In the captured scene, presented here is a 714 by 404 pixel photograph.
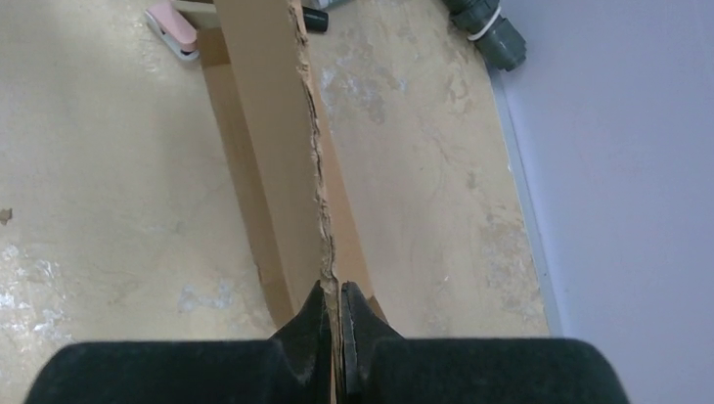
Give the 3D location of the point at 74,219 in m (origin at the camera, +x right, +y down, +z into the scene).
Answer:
(-0.284, 0.018, 0.415)

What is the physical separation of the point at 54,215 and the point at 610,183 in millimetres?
622

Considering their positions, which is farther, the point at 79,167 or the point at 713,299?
the point at 713,299

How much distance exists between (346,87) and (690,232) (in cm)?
41.1

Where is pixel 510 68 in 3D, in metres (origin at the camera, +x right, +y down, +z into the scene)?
(0.209, -0.182, 0.584)

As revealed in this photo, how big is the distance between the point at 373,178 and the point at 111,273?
1.017ft

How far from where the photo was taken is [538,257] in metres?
0.620

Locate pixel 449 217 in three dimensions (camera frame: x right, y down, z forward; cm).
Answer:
(12.2, 2.1, 56.9)

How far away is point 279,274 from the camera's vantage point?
483mm

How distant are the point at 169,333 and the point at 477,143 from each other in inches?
17.79

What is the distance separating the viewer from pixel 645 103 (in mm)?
466

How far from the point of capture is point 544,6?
0.549 meters

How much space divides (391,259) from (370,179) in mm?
104

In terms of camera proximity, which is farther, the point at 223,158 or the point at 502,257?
the point at 502,257

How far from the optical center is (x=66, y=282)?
0.409 meters

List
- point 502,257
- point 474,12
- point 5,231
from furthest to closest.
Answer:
point 502,257, point 474,12, point 5,231

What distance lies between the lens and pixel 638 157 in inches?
19.06

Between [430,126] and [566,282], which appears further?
[566,282]

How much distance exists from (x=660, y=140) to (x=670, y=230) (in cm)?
10.0

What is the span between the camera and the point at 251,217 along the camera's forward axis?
47.7cm

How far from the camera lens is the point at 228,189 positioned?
0.471 meters

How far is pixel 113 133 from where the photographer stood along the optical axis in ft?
1.421

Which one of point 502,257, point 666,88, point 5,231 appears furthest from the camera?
point 502,257
